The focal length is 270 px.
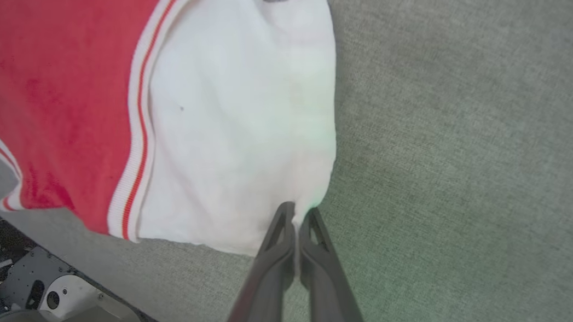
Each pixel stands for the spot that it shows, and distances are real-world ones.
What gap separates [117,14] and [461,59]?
6.31 inches

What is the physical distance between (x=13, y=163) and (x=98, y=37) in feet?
0.273

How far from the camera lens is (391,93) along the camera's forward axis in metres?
0.123

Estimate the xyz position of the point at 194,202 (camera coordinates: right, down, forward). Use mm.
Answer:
(-41, 19, 124)

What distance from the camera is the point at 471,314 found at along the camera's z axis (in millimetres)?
117

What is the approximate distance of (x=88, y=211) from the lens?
5.24 inches

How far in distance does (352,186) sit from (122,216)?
0.110 metres

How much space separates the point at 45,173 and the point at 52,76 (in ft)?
0.161

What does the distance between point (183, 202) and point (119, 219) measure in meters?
0.035

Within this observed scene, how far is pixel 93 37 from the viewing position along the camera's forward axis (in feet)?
0.432

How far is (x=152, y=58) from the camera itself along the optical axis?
12.3 centimetres

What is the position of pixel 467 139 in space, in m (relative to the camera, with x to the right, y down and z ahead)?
(0.081, -0.010, 0.119)

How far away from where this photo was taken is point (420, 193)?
12.1 centimetres

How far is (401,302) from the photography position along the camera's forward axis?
0.392 feet

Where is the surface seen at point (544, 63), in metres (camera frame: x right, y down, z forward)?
(0.116, -0.044, 0.115)

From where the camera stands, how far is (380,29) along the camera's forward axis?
0.124 m

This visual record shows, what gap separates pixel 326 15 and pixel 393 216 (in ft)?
0.305

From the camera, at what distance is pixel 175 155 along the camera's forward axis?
0.402 ft
